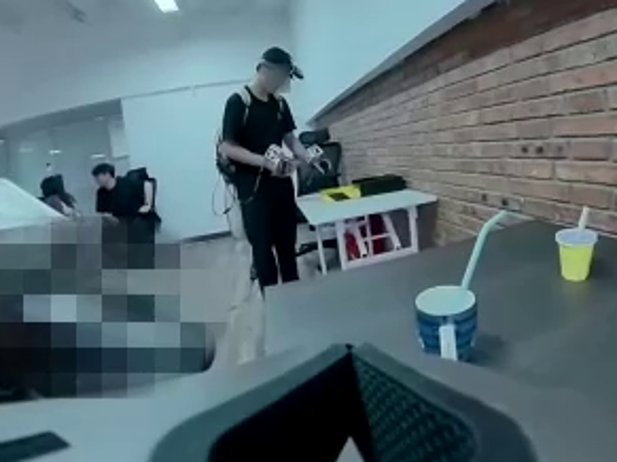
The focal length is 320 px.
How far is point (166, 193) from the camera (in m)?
4.055
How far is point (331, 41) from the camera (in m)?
2.329
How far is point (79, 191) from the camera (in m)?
3.819
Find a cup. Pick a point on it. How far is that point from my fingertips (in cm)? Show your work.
Where the fingertips would meet: at (333, 342), depth ≈ 10.7 cm
Cup: at (448, 312), depth ≈ 35.5 cm
Ahead = object depth - fingertip depth = 35.5 - 10.7 = 24.8 cm
Right of the fingertips ≈ 11.9 cm
Down from the fingertips ≈ 8.9 cm
Distance = sqrt(ahead^2 + right^2 + down^2) = sqrt(24.8^2 + 11.9^2 + 8.9^2) = 28.9 cm
